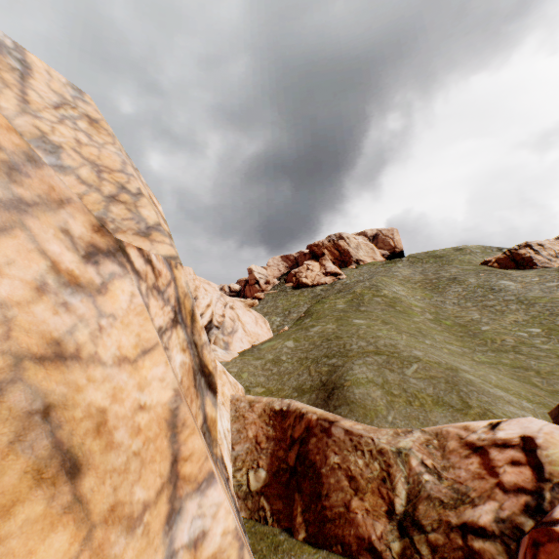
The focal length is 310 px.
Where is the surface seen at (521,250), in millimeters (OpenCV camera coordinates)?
(42768, -5155, 54107)

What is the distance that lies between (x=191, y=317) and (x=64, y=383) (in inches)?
156

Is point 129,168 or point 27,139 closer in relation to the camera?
point 27,139

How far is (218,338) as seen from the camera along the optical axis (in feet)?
84.8

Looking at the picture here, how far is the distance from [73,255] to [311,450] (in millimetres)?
9684

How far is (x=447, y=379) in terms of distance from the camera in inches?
580

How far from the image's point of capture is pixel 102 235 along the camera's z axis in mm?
4455

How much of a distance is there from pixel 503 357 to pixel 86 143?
25362 millimetres

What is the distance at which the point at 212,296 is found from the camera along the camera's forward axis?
24.4 metres

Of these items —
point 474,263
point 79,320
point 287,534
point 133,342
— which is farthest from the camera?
point 474,263

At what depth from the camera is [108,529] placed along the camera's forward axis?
3208mm

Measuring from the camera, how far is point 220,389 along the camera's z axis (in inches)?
585

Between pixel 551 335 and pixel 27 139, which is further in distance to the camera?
pixel 551 335

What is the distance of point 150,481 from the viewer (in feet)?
12.9

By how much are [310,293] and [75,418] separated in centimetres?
6482

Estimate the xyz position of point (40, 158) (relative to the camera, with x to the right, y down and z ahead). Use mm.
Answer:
(-2898, -1471, 3800)

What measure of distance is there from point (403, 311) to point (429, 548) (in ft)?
87.7

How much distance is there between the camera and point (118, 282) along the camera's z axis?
14.7 feet

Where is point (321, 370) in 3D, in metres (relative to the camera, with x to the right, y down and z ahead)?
(2.48, 5.27, 18.31)

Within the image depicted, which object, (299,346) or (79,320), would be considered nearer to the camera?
(79,320)

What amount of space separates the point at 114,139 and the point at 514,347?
90.1 ft

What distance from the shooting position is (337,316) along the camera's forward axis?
96.6 feet

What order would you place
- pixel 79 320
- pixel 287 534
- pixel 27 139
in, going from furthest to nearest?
1. pixel 287 534
2. pixel 27 139
3. pixel 79 320
